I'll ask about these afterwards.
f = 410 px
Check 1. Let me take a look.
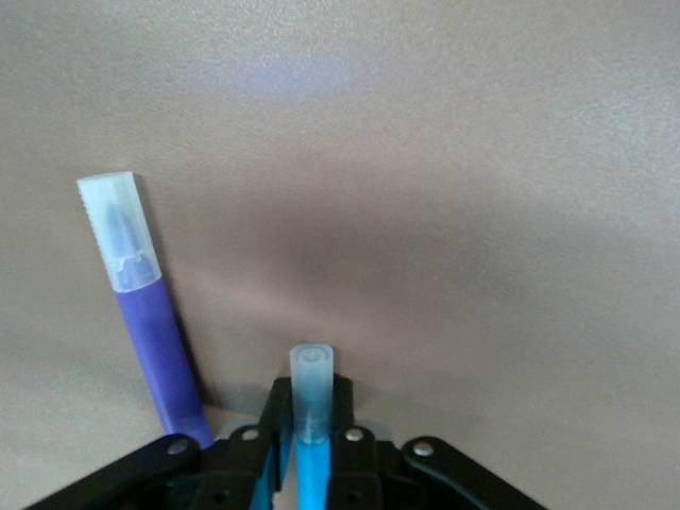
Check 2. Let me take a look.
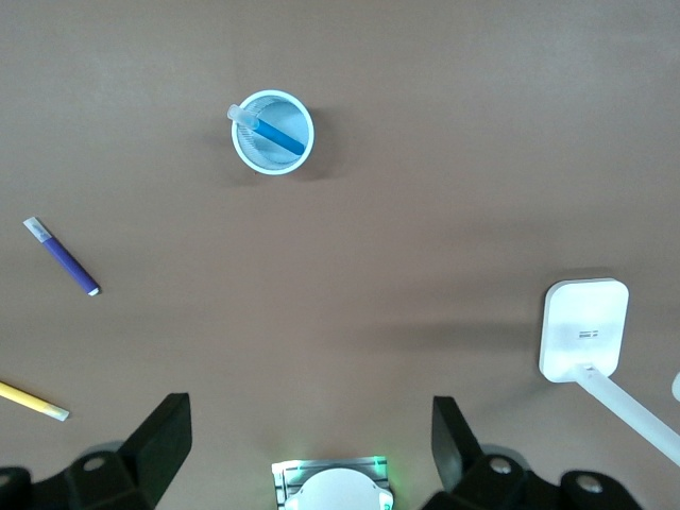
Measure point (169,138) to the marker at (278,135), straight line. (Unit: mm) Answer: about 162 mm
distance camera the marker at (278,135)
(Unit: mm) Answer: about 488 mm
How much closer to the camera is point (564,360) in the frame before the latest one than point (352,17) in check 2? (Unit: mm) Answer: 351 mm
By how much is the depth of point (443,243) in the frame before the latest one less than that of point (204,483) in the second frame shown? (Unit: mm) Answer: 569 mm
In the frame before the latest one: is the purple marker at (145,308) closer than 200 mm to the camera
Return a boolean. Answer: true
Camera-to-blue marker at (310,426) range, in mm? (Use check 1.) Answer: about 143 mm
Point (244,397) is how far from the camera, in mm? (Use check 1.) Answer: about 155 mm
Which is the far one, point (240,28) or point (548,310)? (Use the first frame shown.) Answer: point (548,310)
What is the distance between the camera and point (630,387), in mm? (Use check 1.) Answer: about 158 mm
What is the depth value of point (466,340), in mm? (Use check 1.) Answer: about 149 mm
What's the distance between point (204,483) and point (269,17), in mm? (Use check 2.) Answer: about 733 mm
